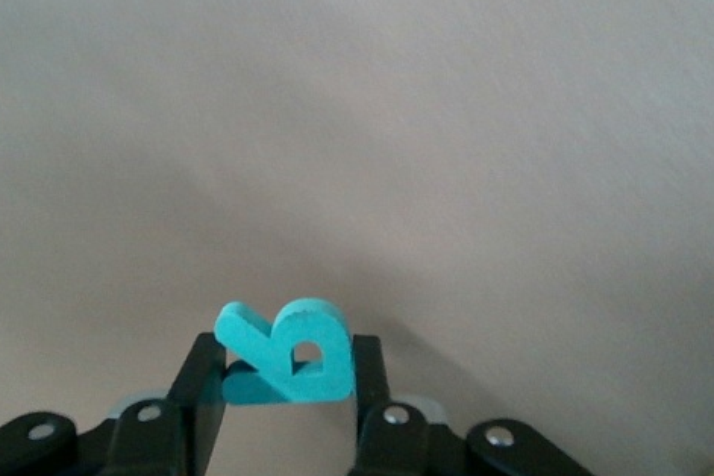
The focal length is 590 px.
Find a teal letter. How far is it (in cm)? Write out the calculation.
Pixel: (285, 353)
Edges: (235, 354), (350, 349)
Size in the image = √((350 − 235)² + (354 − 349)²) = 115 px
True size ≈ 2.9 cm
Distance from the camera = focal length × true size / size in the image = 590 × 2.9 / 115 = 14.9 cm
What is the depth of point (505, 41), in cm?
17.7
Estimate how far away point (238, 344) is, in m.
0.148
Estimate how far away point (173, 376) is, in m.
0.212
